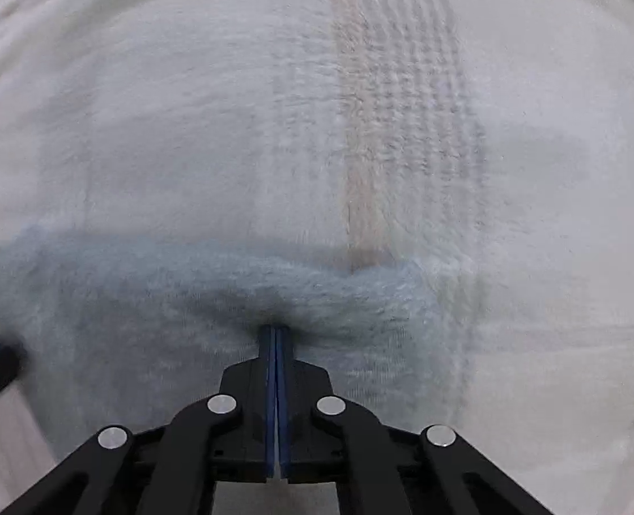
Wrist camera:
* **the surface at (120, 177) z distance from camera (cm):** 18
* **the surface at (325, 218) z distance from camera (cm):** 17
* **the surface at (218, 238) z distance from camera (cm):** 17
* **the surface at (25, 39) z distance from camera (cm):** 19
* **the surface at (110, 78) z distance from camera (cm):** 18
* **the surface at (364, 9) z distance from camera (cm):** 16
